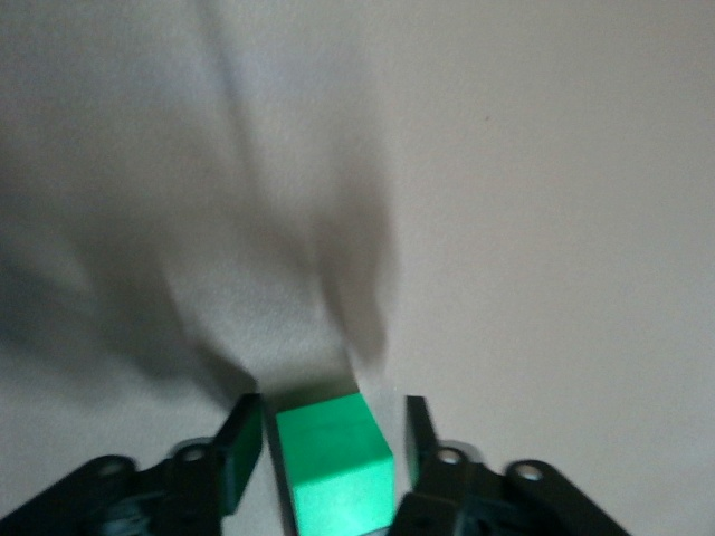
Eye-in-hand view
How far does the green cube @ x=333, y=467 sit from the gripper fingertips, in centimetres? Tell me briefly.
Something like 2.9 centimetres.
